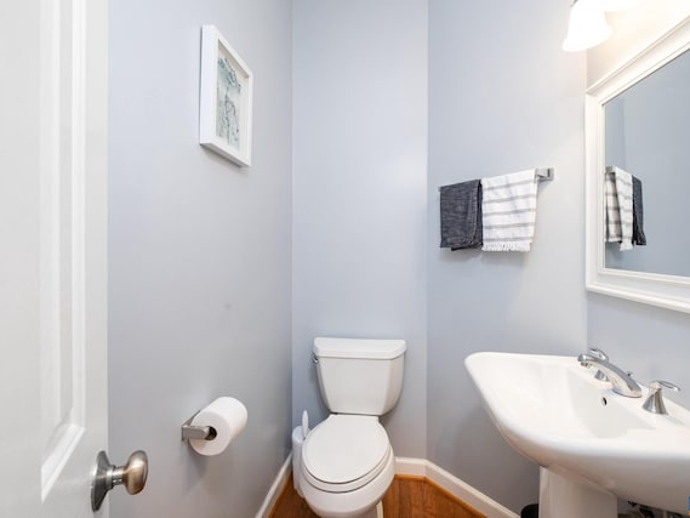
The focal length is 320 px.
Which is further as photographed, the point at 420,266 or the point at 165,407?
the point at 420,266

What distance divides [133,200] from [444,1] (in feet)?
5.93

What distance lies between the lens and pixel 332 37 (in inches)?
70.8

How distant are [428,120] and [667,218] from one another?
1151 mm

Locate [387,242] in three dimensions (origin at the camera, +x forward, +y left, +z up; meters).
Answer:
(1.76, -0.23, 0.09)

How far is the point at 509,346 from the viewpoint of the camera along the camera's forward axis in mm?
1377

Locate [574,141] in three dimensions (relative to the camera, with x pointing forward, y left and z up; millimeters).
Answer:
(1192, -853, 438)

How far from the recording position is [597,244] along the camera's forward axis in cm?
111

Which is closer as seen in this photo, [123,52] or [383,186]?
[123,52]

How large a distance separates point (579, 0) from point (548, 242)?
2.59ft

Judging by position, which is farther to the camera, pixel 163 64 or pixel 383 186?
pixel 383 186

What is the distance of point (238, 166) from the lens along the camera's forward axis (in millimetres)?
1182

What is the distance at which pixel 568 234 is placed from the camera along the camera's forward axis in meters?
1.21

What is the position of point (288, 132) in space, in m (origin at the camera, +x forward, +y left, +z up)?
(1.75, 0.31, 0.69)

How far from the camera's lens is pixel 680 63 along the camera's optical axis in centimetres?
82

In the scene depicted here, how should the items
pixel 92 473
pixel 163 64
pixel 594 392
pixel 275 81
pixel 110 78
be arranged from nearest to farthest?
pixel 92 473 < pixel 110 78 < pixel 163 64 < pixel 594 392 < pixel 275 81

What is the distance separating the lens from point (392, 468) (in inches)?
49.5

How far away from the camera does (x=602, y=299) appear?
1.09 meters

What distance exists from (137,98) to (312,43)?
1440mm

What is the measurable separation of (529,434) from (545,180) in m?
0.99

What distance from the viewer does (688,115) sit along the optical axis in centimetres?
80

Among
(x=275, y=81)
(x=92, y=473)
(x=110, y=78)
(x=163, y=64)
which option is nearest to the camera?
(x=92, y=473)

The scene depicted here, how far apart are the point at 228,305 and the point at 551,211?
1265mm
